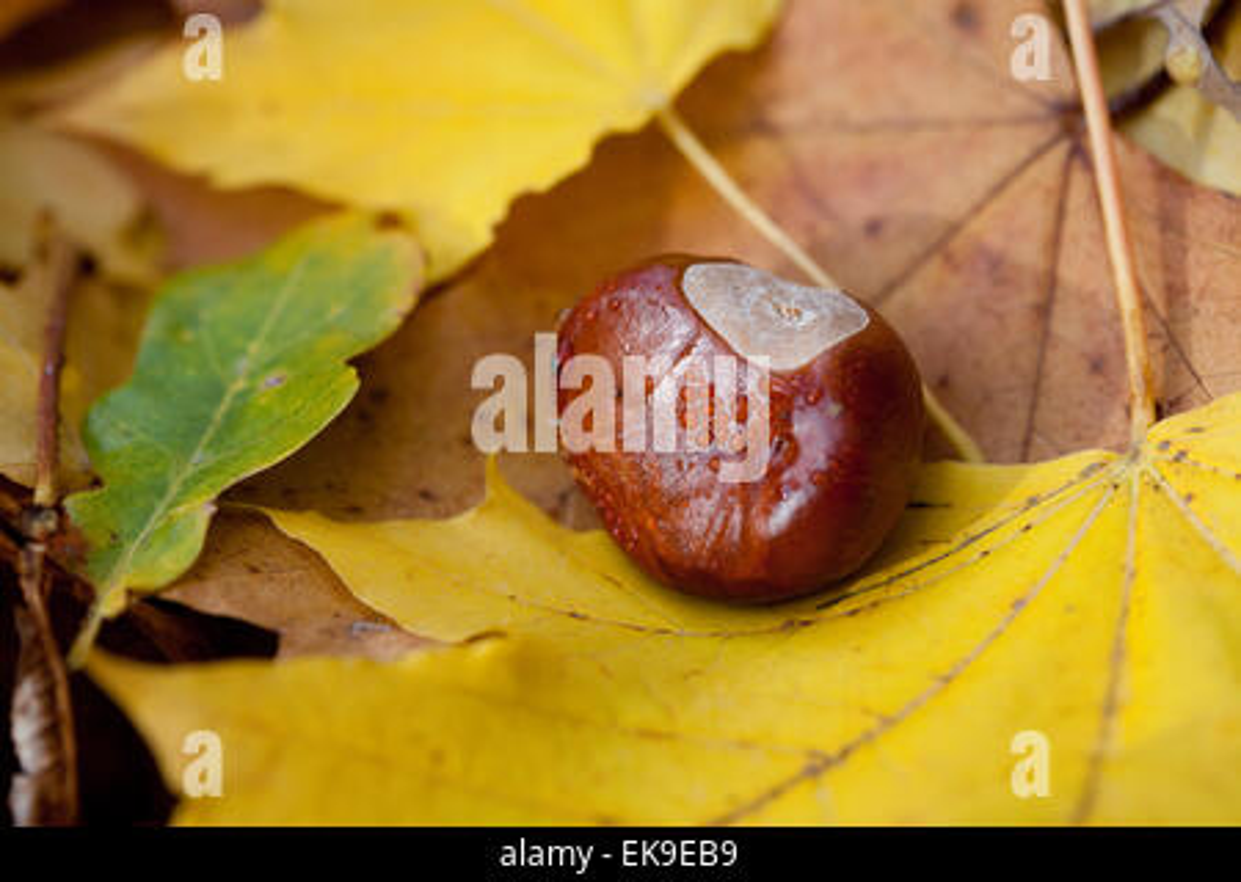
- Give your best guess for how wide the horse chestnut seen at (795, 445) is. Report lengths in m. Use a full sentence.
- To fit around the horse chestnut seen at (795, 445), the fingers should spread 0.030 m.
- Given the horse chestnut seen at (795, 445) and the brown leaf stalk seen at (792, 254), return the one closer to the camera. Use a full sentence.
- In this photo, of the horse chestnut seen at (795, 445) and the brown leaf stalk seen at (792, 254), the one closer to the camera is the horse chestnut.
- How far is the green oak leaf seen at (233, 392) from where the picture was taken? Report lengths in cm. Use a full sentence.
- The camera is separated from the green oak leaf seen at (233, 392) by 14.5 cm.
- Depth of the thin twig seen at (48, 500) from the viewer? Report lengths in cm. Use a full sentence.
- In camera coordinates, the thin twig seen at (48, 500) has a depth of 13.6 cm.
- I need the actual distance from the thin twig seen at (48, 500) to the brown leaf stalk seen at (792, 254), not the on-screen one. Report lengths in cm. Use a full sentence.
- A straight line from the thin twig seen at (48, 500) to the brown leaf stalk seen at (792, 254) would be 6.9 cm long.
